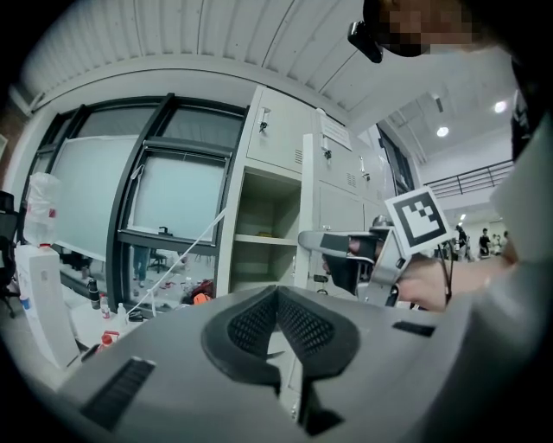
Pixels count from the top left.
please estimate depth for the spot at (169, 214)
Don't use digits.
Thirty-five inches.
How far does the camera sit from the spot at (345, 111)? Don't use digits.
Fifty-three inches.
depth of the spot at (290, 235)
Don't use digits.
Twenty-four inches.
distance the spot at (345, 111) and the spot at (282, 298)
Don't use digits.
Eighty-six inches.
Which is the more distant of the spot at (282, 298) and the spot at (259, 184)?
The spot at (259, 184).
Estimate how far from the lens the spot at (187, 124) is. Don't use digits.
Forty-three inches.
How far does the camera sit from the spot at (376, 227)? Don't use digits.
Five inches.
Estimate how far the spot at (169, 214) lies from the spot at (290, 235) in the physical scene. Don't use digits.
Thirty-nine inches.
